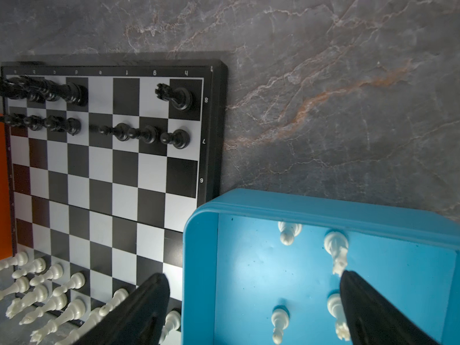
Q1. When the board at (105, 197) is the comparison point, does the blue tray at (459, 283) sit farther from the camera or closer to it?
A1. Closer.

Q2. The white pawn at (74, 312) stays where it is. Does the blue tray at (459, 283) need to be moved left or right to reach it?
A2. Left.

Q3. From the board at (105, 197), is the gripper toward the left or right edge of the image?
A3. Right.

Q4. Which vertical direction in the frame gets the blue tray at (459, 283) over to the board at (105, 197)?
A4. Up.

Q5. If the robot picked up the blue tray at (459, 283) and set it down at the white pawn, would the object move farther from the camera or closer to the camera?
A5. Farther.

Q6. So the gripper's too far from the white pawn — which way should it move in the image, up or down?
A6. Down.

